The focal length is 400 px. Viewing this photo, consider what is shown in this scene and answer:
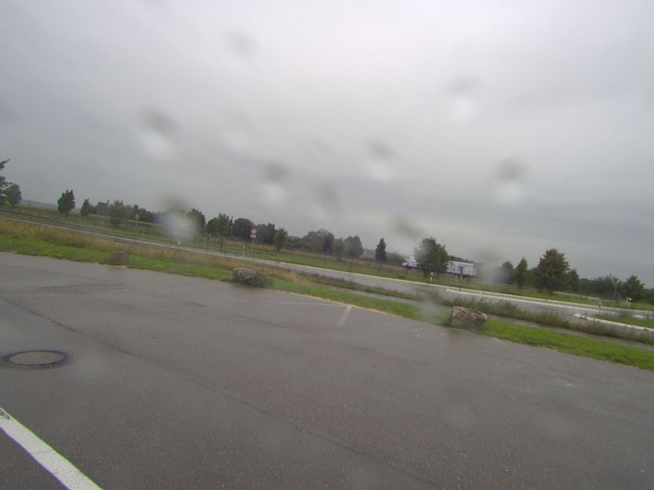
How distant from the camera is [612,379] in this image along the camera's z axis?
628 cm

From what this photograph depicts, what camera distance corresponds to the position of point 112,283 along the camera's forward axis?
9951mm

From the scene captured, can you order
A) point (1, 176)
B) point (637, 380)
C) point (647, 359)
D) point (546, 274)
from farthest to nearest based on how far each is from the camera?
point (1, 176), point (546, 274), point (647, 359), point (637, 380)

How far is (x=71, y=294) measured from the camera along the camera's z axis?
8.00 meters

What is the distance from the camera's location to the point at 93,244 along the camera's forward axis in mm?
16507

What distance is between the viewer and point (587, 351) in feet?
27.3

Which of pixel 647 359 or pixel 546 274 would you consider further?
pixel 546 274

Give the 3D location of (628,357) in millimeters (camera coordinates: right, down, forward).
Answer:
(6300, 2267, 8185)

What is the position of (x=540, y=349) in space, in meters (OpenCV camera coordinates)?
(4.30, 2.03, 7.91)

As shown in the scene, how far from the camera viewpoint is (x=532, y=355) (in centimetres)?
733

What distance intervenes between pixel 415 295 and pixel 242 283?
1451cm

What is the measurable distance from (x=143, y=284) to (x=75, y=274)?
1802 millimetres

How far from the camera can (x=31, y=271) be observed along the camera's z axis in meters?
10.0

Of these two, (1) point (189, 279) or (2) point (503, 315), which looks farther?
(2) point (503, 315)

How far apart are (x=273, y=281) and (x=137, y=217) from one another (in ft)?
125

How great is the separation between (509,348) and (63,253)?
1398cm

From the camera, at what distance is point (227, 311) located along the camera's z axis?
818 cm

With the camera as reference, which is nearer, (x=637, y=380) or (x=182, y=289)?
(x=637, y=380)

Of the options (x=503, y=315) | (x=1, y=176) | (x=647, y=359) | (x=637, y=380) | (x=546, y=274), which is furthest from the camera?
(x=1, y=176)

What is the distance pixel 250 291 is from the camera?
11572 mm

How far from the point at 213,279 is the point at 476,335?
812 centimetres

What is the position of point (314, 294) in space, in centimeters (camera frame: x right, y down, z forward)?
(-38, 144, 1205)

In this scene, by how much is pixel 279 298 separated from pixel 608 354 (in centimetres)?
758
